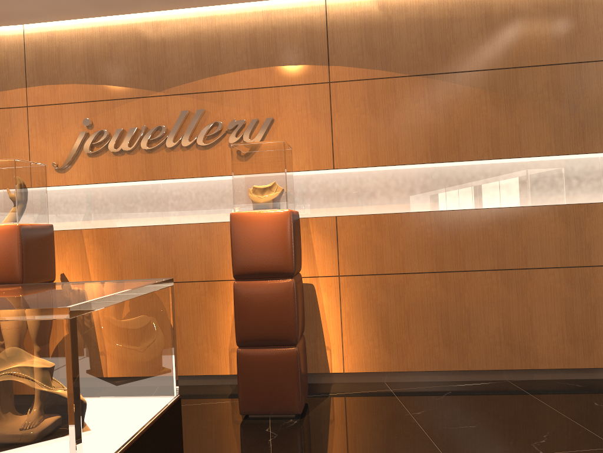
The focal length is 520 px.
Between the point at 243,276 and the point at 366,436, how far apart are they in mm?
1357

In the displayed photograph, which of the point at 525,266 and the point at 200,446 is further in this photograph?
the point at 525,266

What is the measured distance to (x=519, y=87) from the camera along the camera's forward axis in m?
4.32

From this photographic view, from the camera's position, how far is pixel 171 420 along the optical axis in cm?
157

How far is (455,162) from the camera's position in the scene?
14.4ft

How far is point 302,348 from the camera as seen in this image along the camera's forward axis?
3906 mm

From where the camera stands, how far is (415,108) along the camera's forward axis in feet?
14.5

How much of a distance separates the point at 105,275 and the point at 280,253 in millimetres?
1923

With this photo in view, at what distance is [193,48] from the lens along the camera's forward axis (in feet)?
15.2

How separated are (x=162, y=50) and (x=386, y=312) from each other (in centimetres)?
303

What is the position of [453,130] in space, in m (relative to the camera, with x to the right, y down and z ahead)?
(1.28, -0.81, 4.38)

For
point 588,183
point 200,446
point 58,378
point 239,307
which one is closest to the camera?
point 58,378

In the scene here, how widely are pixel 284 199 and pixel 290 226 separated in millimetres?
203

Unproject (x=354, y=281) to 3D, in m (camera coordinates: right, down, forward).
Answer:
(0.45, 0.47, 4.48)

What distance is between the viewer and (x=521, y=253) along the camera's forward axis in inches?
170

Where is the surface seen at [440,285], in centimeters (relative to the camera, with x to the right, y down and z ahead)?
(117, 49, 439)

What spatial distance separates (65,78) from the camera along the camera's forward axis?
4.76m

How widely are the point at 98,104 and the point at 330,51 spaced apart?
214 cm

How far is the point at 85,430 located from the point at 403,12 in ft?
13.8

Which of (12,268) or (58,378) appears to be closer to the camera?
(58,378)

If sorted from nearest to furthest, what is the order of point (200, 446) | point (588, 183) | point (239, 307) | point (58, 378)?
point (58, 378) → point (200, 446) → point (239, 307) → point (588, 183)

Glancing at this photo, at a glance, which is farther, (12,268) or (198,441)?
(12,268)

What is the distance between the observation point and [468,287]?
14.3 feet
